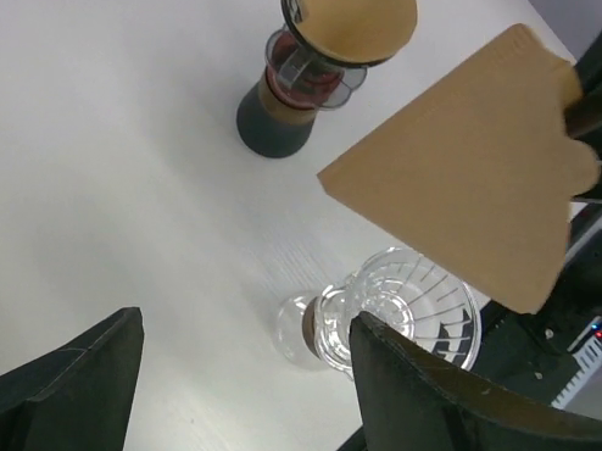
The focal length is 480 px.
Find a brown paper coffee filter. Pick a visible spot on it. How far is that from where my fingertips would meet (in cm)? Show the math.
Where the fingertips would meet: pixel (243, 324), depth: about 14.9 cm
Brown paper coffee filter: pixel (470, 176), depth: about 18.9 cm
Forward = object depth - fingertip depth = 18.9 - 14.9 = 4.0 cm
Right of the fingertips: about 9.1 cm
Down from the fingertips: about -5.4 cm
Distance = sqrt(forward^2 + right^2 + down^2) = sqrt(4.0^2 + 9.1^2 + (-5.4)^2) = 11.3 cm
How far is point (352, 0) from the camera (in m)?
0.357
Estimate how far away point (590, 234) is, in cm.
63.2
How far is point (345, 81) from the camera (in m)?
0.417
